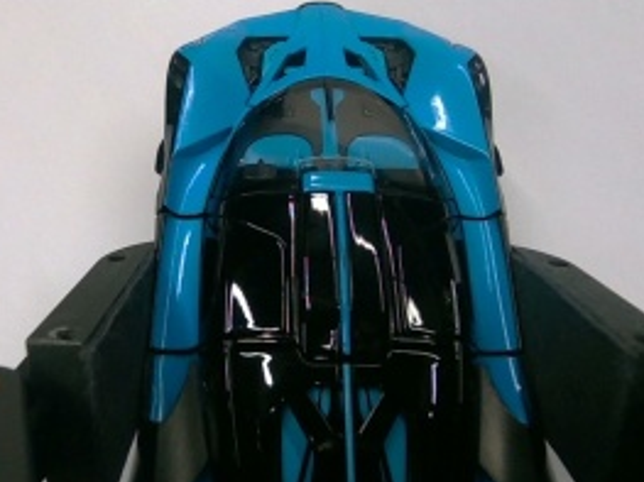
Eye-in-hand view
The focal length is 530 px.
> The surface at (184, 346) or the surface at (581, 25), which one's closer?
The surface at (184, 346)
